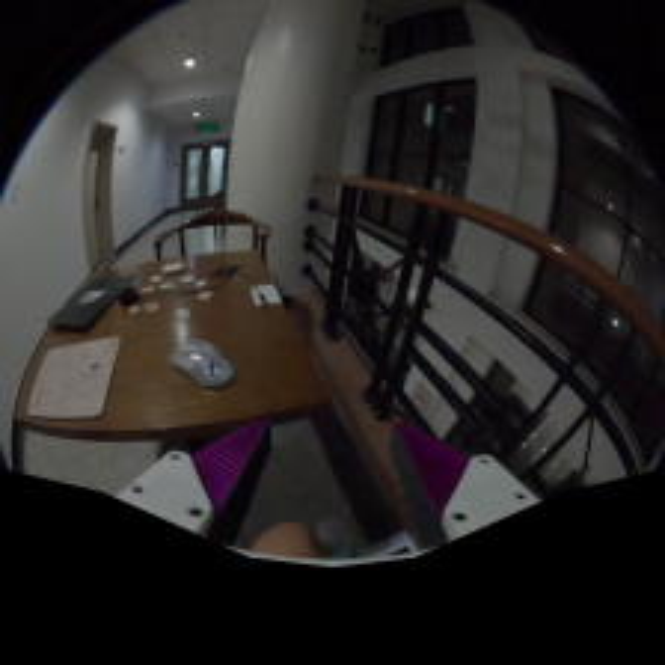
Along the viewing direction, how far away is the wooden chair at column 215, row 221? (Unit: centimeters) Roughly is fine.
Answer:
It's about 135 centimeters away.
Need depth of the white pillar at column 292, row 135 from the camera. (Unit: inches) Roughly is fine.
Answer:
I'd estimate 51 inches.
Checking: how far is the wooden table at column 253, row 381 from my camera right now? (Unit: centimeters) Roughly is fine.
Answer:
38 centimeters, roughly.
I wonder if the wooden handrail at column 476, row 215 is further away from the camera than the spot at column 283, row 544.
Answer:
Yes
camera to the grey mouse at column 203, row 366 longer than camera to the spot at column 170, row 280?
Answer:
No
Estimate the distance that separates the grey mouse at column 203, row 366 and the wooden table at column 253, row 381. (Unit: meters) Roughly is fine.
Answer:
Around 0.08 meters.
